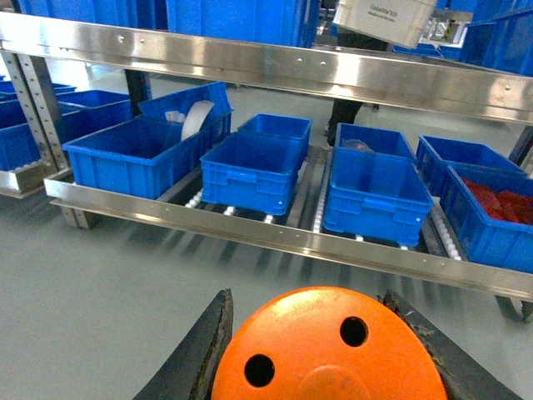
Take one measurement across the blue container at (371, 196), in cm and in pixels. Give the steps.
True size ≈ 32.7 cm
Opposite edges: (329, 189), (431, 206)
Size in pixels = √((431 - 329)² + (206 - 189)²) = 103 px
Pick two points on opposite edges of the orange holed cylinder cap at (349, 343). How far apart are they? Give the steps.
True size ≈ 4.3 cm
Opposite edges: (230, 343), (421, 343)
Size in pixels = 421 - 230 = 191 px
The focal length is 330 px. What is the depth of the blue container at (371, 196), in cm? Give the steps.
Depth = focal length × true size / size in pixels = 330 × 32.7 / 103 = 104.8 cm
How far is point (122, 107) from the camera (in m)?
1.88
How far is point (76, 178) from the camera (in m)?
1.24
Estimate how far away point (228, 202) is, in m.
1.24
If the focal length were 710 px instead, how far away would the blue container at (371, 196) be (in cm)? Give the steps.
Depth = focal length × true size / size in pixels = 710 × 32.7 / 103 = 225.4 cm
